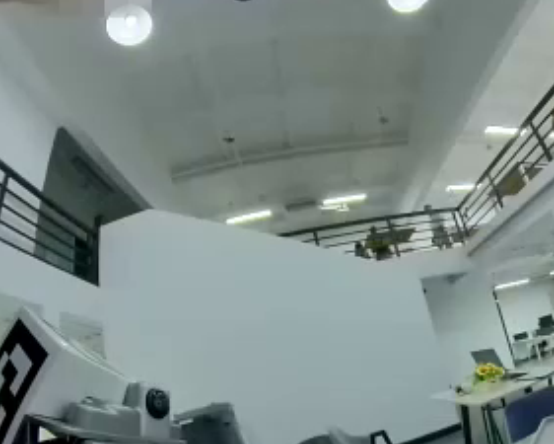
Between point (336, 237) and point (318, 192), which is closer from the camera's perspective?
point (336, 237)

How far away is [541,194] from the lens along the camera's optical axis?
9.638 feet

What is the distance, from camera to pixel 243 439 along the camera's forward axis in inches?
92.89

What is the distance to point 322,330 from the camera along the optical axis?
9.672ft

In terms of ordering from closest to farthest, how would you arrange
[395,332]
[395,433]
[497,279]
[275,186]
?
[395,433], [395,332], [497,279], [275,186]

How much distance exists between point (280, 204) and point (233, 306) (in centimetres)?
518.0

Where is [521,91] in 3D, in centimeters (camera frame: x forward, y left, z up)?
(414.2, -384.2, 262.8)

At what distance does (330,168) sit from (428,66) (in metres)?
2.998

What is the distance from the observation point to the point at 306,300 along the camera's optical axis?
310.8cm

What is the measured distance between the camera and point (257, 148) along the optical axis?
6674mm

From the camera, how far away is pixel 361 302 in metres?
3.144

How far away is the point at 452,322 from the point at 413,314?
2.436m

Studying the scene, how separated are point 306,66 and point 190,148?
2.772 metres

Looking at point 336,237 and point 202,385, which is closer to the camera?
point 202,385

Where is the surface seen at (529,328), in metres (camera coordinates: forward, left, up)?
(4.445, -5.198, -1.952)

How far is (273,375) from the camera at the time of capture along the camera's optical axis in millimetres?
2690

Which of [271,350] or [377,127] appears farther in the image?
[377,127]

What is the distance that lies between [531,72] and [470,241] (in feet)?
10.300

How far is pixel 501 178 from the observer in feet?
13.343

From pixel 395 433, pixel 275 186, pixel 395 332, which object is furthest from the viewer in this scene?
pixel 275 186

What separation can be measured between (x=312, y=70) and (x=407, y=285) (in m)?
3.982

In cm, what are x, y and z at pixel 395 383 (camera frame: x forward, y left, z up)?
(267.2, -118.7, -169.6)

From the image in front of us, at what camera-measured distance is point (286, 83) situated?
18.098ft
